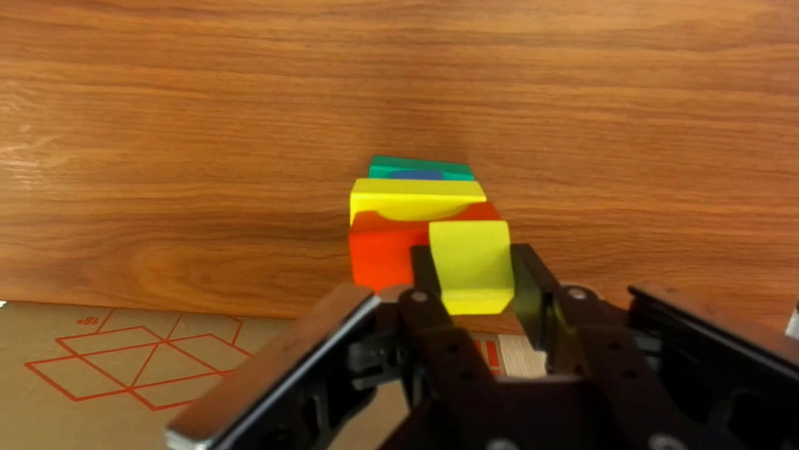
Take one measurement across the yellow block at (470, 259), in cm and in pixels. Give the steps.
True span ≈ 3.5 cm
Edges: (467, 221), (476, 314)
Span in the image = √((476 - 467)² + (314 - 221)²) = 93 px
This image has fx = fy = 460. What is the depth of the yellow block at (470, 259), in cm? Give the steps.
Depth = focal length × true span / span in the image = 460 × 3.5 / 93 = 17.3 cm
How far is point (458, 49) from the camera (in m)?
0.277
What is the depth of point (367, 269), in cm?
17.9
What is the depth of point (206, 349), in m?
0.320
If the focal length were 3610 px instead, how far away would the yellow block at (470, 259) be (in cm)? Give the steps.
Depth = focal length × true span / span in the image = 3610 × 3.5 / 93 = 135.9 cm
